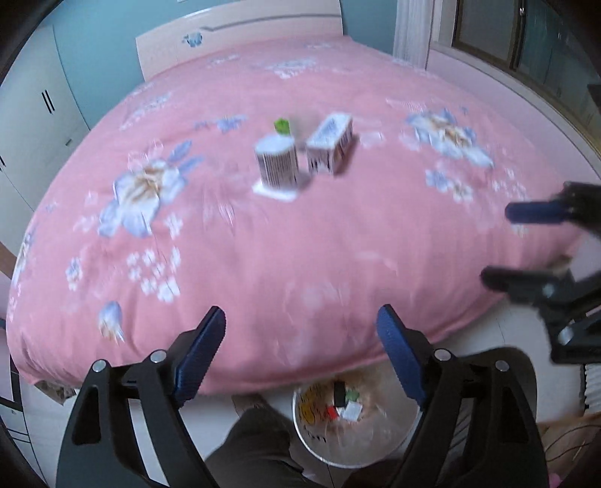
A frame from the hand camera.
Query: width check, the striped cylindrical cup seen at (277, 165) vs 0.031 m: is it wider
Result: yes
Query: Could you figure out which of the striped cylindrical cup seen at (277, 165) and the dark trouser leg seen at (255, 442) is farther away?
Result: the dark trouser leg
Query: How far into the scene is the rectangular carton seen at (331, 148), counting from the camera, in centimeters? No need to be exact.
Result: 27 cm
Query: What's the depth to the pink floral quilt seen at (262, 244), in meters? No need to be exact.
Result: 0.24 m
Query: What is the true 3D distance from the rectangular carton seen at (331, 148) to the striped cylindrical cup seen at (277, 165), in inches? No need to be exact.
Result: 3 in
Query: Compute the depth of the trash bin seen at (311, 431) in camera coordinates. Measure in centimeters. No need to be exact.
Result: 38 cm
